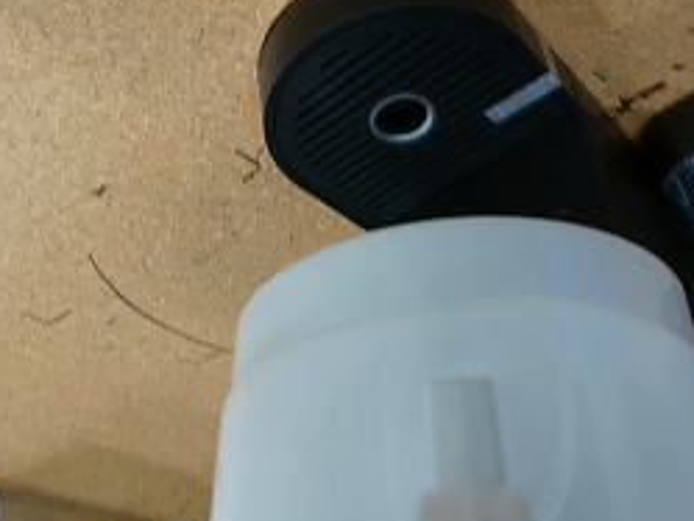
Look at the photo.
Q: how far apart point column 163, row 79 and point column 347, row 4
(in cm) Digits only.
A: 9.4
Q: For this image, determine the depth of point column 347, row 4. (in cm) Digits only.
A: 32.2
Q: Less than 60 centimetres between the lens and point column 402, row 71?
A: yes
Q: Which is nearer in depth, point column 37, row 488 or point column 450, row 110?
A: point column 450, row 110
Q: Need depth of point column 475, row 23 from the camera. (in cm) Digits only.
A: 32.4
Q: Give me the range from the camera to point column 79, row 4. (in cm) Digits only.
A: 33.6
Q: Distance from camera to point column 163, row 79: does it exceed 58 centimetres?
A: no
